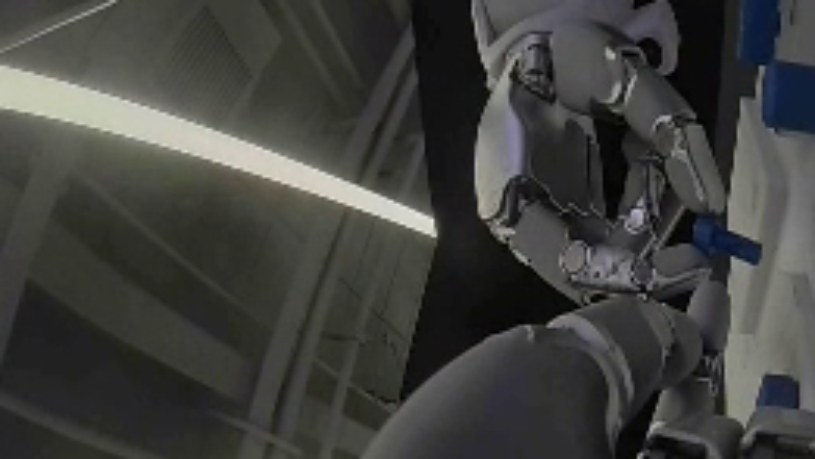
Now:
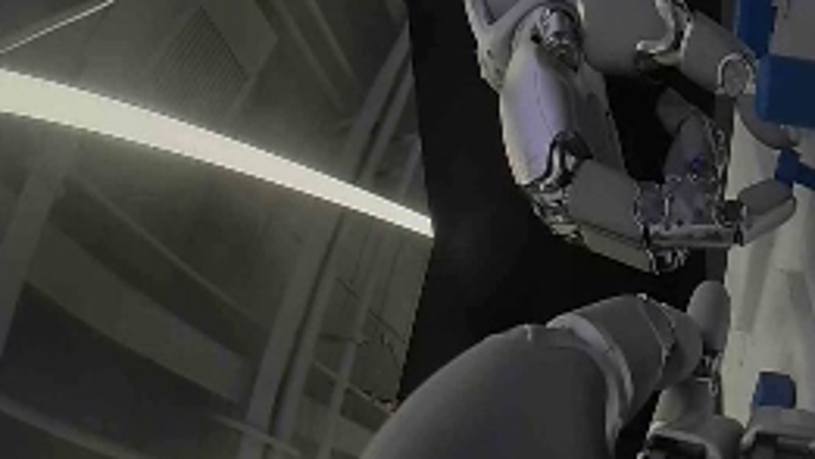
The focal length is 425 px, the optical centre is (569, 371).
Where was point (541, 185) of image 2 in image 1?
moved
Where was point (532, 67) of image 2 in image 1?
moved
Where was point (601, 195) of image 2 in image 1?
moved
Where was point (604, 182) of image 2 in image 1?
moved
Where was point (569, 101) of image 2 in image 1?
moved
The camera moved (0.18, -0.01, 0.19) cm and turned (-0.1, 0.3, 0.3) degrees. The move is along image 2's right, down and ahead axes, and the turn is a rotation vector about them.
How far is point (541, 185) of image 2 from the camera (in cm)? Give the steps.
Match in image 1: it moved, so can't triangulate
Depth by eye ≈ 17.3 cm
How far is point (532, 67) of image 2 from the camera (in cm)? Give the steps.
Match in image 1: it moved, so can't triangulate
Depth by eye ≈ 17.1 cm
